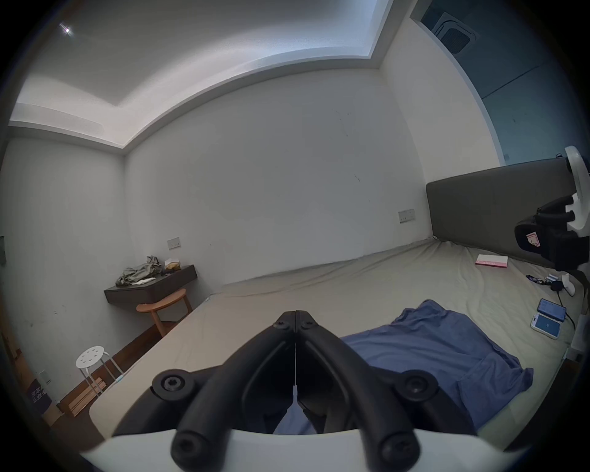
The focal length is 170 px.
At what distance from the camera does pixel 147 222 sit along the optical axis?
147.9cm

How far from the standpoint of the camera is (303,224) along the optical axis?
4.578 feet

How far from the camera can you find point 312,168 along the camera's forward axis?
1.339 meters

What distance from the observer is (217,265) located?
148.2 cm

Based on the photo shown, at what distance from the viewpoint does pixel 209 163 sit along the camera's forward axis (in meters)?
1.377

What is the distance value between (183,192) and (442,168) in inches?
90.38

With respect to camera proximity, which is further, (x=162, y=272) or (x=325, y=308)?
(x=162, y=272)

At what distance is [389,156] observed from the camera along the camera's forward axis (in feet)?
4.202

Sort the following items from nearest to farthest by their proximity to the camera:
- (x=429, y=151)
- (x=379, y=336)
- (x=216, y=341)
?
(x=379, y=336) → (x=216, y=341) → (x=429, y=151)

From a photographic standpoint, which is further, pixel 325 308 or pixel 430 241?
pixel 430 241

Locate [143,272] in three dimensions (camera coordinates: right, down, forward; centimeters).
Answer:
(-140.0, 33.4, 119.1)

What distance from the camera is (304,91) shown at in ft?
4.100

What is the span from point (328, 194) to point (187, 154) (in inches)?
54.97

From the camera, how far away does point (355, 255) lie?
139.8 cm

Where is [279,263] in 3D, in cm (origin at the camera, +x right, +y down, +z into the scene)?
(-12.9, 22.8, 144.5)

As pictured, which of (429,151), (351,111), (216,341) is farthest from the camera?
(351,111)

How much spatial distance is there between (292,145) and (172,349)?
158.8cm

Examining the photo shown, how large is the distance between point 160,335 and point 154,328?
0.146 metres

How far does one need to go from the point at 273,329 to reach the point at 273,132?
1.561 m

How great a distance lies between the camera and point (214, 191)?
1.404 meters

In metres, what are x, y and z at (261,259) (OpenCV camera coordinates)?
(-0.289, 0.194, 1.449)

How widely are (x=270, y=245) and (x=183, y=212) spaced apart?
914mm

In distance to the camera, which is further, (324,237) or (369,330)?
(324,237)
